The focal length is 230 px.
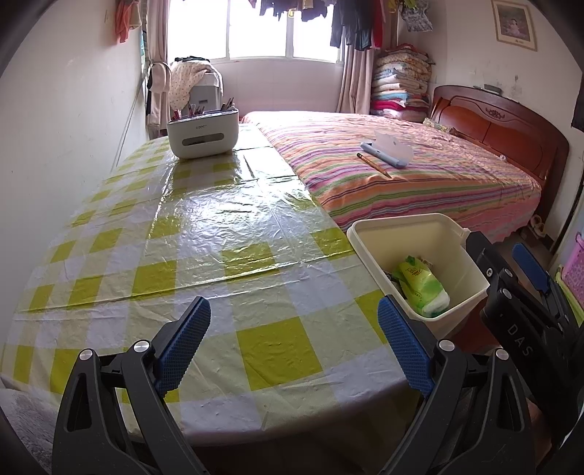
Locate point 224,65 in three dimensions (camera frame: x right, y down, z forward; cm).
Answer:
(-81.3, -207.1, 198.5)

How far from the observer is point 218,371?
147mm

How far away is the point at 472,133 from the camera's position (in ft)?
4.877

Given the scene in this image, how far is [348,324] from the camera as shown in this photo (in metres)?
0.186

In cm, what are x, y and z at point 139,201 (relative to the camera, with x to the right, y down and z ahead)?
(-30.6, -7.6, 37.0)

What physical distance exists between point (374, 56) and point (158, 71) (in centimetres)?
264.2

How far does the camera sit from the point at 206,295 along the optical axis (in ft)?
0.685

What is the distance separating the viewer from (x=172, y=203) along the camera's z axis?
359mm

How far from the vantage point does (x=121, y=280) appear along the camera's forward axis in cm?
21.3

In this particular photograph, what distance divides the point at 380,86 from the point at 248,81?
1.663m

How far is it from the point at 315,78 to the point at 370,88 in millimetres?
733

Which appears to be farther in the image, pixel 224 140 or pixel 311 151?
pixel 311 151

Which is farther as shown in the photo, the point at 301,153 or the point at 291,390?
the point at 301,153

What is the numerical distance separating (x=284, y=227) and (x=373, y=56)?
10.339 feet

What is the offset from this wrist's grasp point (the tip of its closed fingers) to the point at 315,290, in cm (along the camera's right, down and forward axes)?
(2.2, 1.5, 8.8)

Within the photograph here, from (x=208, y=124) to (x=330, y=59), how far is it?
289.3 cm

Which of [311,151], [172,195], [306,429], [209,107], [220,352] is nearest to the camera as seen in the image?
[306,429]

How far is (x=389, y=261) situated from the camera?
13.52 inches

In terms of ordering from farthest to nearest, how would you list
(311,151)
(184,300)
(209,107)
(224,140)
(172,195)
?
(209,107) → (311,151) → (224,140) → (172,195) → (184,300)

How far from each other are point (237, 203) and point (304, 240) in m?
0.144

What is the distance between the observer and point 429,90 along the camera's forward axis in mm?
1962

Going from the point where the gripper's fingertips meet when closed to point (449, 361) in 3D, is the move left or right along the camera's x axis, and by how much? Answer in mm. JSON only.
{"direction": "right", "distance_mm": 55}

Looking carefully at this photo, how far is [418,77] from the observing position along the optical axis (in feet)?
6.174

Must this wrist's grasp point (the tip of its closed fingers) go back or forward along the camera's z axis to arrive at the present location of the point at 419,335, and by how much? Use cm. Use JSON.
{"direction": "back", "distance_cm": 5.5}

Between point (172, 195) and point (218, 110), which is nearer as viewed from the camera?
point (172, 195)

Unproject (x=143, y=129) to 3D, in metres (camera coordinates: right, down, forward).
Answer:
(-1.105, -0.813, 1.240)

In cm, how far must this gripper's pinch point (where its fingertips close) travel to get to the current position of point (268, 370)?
7.1
